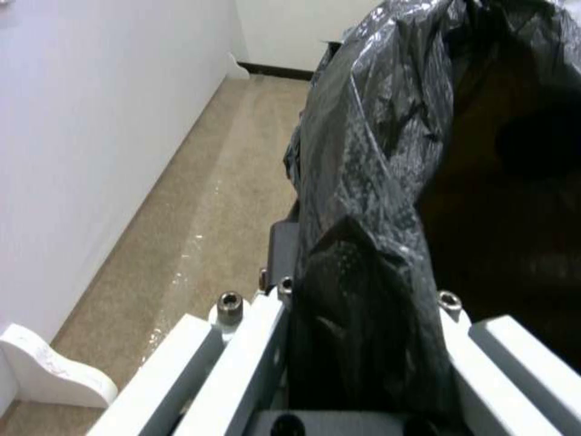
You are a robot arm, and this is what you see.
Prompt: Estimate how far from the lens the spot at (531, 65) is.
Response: 0.146 m.

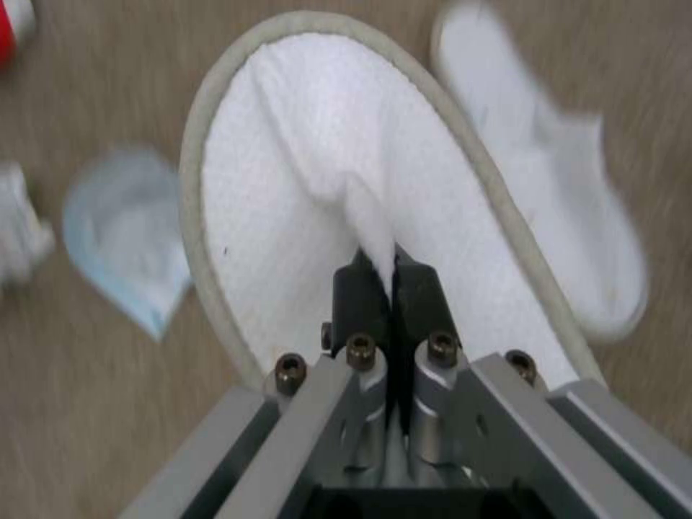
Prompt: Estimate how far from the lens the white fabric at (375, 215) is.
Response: 0.125 m.

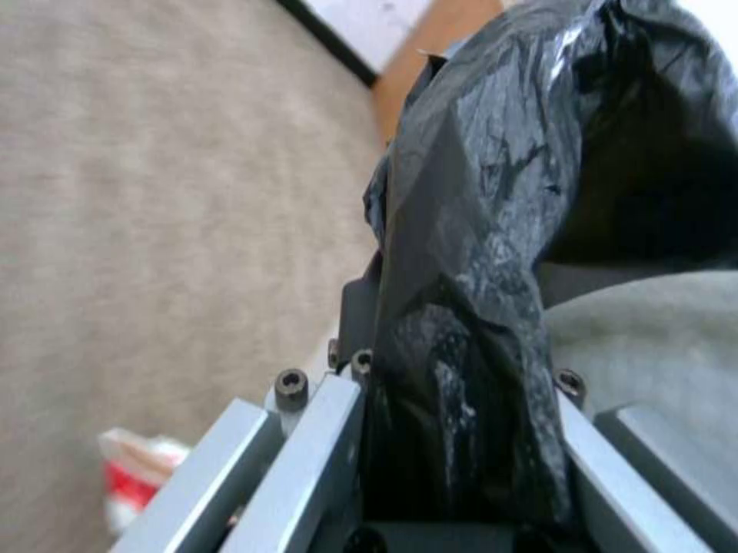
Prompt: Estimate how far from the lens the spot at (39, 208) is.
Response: 0.425 m.

